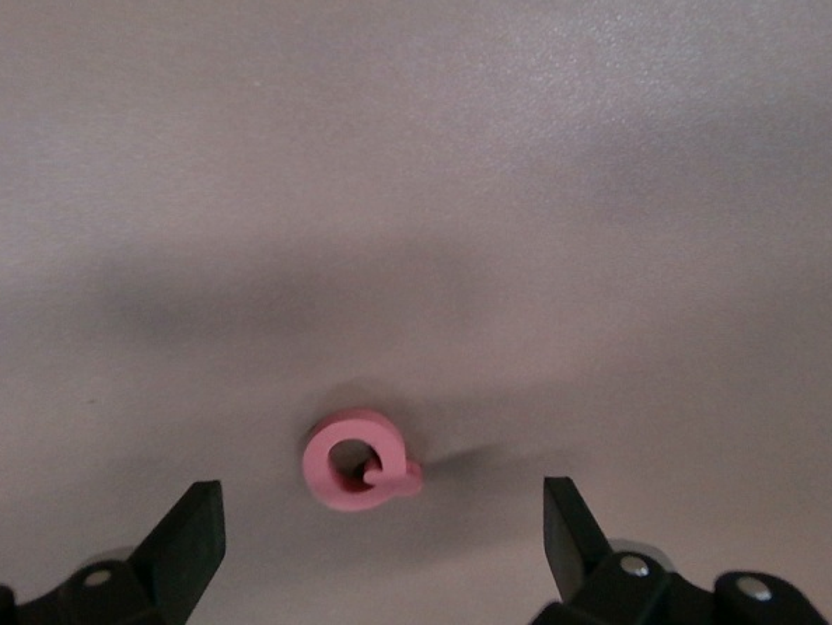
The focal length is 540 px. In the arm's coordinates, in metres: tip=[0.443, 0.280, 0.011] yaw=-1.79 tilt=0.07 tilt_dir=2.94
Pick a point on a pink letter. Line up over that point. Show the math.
Pink letter: at (359, 461)
Going straight down, the gripper lands at: (384, 474)
Offset right in the picture ≈ -0.008 m
Offset up in the picture ≈ 0.000 m
Picture right, in the arm's axes = (cos(yaw), sin(yaw)) = (cos(-1.79), sin(-1.79)) = (-0.217, -0.976)
Picture up, in the arm's axes = (-sin(yaw), cos(yaw)) = (0.976, -0.217)
Move = offset right × picture right + offset up × picture up = -0.008 × (-0.217, -0.976) + 0.000 × (0.976, -0.217) = (0.002, 0.008) m
Goal = tip + move = (0.443, 0.280) + (0.002, 0.008) = (0.445, 0.288) m
Length of the move = √(0.002² + 0.008²) = 0.008 m
Lined up before moving (within 0.02 m)? 0.008 < 0.02, so yes
